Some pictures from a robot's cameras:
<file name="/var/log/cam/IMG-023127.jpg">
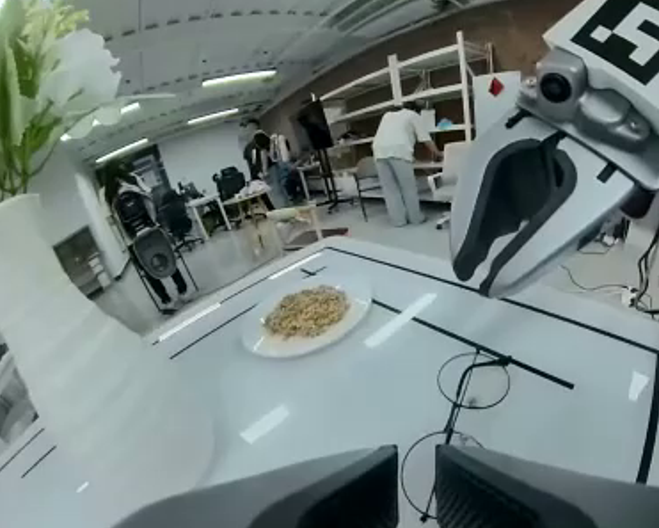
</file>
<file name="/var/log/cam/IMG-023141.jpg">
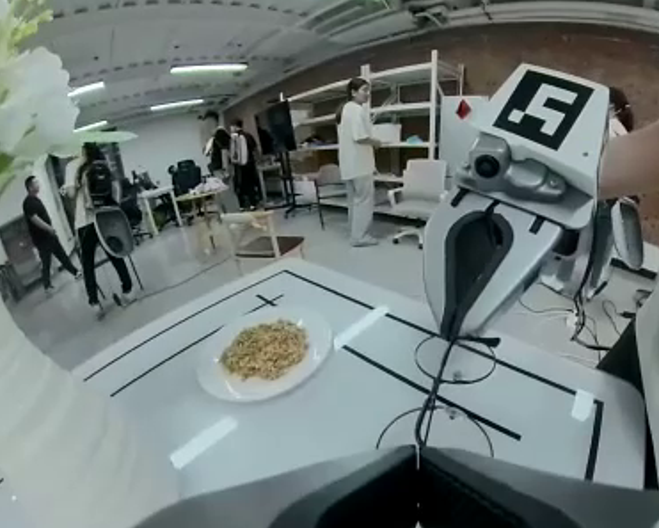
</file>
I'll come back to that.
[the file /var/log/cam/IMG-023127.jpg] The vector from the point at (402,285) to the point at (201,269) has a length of 155.4 inches.
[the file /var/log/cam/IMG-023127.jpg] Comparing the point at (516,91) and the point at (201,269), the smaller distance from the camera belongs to the point at (516,91).
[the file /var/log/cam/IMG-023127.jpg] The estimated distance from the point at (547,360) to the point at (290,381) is 8.7 inches.
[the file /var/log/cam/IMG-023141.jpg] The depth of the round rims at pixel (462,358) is 9.5 inches.
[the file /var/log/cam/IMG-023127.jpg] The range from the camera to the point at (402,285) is 12.6 inches.
